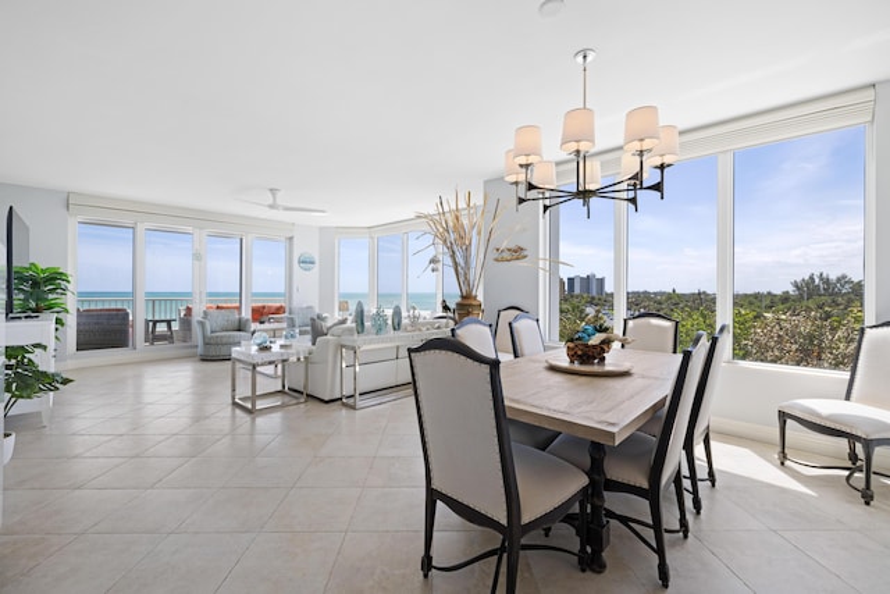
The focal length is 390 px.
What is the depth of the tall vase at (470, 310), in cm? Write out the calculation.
Edges: (454, 309), (482, 309)
Real size ~ 27.3 cm
Apparent size = 482 - 454 = 28 px
Depth = focal length * real size / apparent size = 390 * 27.3 / 28 = 380.2 cm
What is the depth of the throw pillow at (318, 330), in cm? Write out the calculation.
Edges: (313, 317), (314, 345)
Real size ~ 31.9 cm
Apparent size = sqrt((314 - 313)**2 + (345 - 317)**2) = 28 px
Depth = focal length * real size / apparent size = 390 * 31.9 / 28 = 444.3 cm
